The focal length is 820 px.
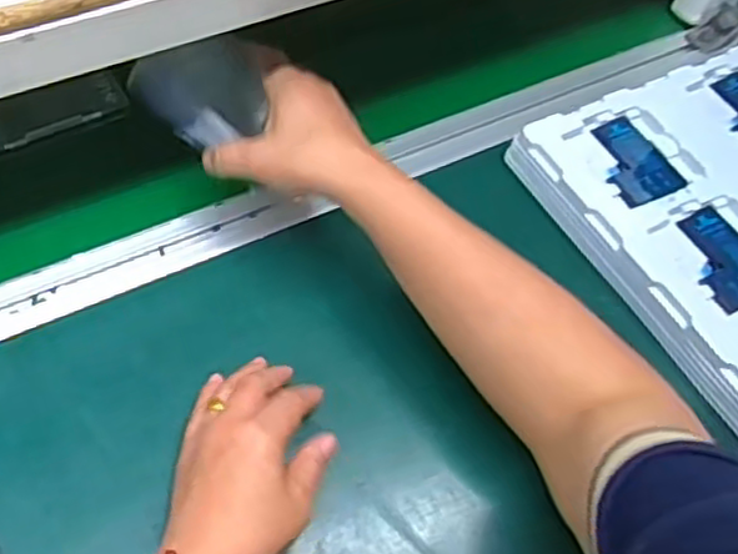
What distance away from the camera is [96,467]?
0.49 metres

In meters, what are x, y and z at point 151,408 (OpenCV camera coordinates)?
(-0.141, 0.085, 0.522)

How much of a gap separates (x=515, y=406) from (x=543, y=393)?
2.3 cm

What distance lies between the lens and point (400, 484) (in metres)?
0.54

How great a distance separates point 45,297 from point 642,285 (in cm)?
42.5

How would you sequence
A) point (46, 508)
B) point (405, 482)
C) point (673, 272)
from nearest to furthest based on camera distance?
1. point (46, 508)
2. point (405, 482)
3. point (673, 272)

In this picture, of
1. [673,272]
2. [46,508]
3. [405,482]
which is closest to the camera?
[46,508]

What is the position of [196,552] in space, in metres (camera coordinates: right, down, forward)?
(-0.092, 0.144, 0.431)

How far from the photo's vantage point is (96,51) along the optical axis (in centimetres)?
44.3

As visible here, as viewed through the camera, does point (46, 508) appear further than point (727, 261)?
No

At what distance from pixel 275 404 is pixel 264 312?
0.386 ft

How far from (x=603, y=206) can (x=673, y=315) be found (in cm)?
9.4

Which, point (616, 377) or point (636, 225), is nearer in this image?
point (616, 377)

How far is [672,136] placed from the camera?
2.332ft

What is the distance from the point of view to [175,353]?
55.5cm

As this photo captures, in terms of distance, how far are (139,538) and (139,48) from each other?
285 mm

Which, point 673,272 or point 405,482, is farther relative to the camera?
point 673,272

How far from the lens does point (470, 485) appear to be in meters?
0.54

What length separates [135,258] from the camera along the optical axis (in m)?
0.58

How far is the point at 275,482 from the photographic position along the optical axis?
1.493 feet

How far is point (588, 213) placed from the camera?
25.45 inches

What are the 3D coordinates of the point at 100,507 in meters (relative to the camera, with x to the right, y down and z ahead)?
(-0.159, 0.136, 0.476)

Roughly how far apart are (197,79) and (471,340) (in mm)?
274
